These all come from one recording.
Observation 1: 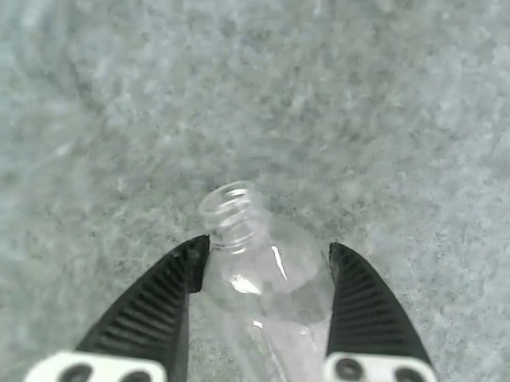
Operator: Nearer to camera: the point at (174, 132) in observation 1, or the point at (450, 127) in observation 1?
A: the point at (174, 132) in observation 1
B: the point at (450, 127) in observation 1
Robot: A
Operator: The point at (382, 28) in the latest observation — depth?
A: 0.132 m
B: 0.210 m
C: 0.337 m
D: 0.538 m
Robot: A
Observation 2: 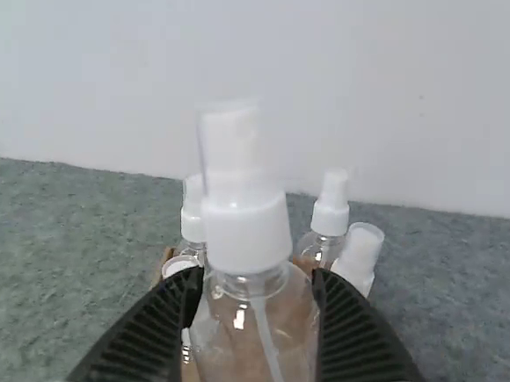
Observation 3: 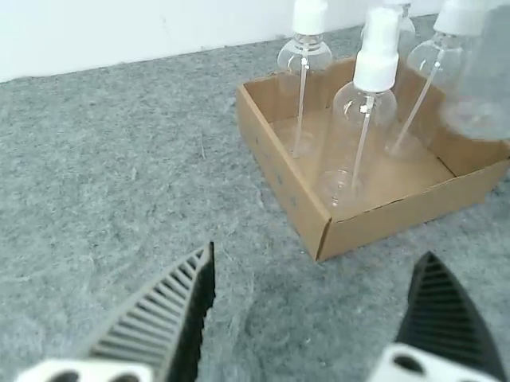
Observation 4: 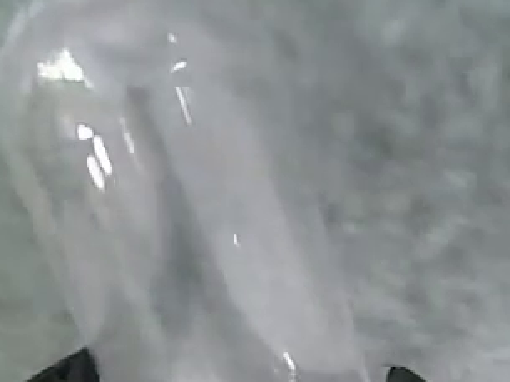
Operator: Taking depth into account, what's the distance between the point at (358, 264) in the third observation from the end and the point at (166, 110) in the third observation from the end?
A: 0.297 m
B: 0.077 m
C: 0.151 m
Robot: A
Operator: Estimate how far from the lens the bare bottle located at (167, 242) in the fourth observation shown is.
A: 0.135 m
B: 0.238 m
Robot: A
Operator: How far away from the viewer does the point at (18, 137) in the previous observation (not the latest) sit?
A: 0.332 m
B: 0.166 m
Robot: A
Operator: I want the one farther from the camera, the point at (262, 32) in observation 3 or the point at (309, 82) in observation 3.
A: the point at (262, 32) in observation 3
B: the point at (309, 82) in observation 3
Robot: A
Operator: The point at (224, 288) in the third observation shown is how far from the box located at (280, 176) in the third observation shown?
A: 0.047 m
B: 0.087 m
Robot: B
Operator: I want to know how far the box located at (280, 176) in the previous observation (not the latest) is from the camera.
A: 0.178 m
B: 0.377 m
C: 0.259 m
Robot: C
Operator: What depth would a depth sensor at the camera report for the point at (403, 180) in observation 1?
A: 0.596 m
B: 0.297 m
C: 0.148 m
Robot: C
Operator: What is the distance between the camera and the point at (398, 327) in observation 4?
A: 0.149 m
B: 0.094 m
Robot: A
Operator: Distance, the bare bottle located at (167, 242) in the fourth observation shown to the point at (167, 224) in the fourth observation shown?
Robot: 0.004 m
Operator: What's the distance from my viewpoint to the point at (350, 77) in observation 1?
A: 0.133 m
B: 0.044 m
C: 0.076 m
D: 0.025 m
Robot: A
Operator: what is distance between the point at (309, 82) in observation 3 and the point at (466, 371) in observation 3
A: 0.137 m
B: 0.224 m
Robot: B
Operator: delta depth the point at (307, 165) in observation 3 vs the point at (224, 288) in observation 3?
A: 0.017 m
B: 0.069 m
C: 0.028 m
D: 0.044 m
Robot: B
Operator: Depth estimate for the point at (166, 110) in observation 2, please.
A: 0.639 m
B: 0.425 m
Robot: B
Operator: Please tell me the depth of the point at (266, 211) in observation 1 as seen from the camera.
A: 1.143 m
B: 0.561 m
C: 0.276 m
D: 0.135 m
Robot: D
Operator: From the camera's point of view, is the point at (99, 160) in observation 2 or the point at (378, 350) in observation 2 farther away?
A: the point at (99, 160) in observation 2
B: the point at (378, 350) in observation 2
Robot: A
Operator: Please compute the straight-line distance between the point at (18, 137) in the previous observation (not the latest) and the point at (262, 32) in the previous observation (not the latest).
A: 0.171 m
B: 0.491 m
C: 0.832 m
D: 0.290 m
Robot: D
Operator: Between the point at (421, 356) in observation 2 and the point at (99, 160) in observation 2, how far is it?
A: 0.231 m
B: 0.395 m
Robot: B
